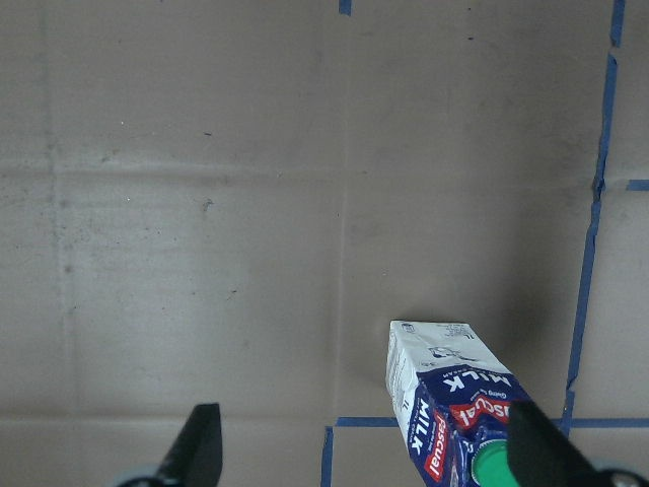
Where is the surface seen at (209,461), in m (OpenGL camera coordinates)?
(-0.034, -0.062, -0.132)

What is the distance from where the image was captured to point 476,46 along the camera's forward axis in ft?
1.319

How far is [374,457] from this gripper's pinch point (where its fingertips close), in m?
0.344

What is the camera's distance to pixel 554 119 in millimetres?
416

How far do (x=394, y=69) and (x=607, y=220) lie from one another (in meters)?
0.242

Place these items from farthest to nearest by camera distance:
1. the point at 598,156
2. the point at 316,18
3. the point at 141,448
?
the point at 141,448 > the point at 598,156 > the point at 316,18

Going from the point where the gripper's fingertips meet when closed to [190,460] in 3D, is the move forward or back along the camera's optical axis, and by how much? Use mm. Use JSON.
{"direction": "back", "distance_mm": 45}

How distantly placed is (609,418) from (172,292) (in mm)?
448

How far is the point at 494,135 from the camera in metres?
0.416

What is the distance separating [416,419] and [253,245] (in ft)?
0.661

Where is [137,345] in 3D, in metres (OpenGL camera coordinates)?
(-0.180, -0.098, -0.436)

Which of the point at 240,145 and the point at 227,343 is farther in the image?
the point at 227,343

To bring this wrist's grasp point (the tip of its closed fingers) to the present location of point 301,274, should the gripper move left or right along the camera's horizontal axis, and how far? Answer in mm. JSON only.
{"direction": "left", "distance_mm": 37}

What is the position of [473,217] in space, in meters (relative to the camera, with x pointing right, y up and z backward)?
(0.130, 0.021, -0.428)

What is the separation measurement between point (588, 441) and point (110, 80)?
0.567m

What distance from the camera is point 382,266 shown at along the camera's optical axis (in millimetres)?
432

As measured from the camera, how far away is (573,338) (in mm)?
453

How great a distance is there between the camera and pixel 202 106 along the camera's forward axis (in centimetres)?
40.1

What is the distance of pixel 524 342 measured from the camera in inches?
17.77

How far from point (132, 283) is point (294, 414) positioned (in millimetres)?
196

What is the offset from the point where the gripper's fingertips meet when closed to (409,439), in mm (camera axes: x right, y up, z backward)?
(46, -85, -181)

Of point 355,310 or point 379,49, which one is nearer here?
point 379,49

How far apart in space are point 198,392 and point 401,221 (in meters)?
0.250

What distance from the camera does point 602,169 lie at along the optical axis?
1.397 feet

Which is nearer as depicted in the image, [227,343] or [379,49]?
[379,49]

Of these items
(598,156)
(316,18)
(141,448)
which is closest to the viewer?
(316,18)

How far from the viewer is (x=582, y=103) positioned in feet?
1.361
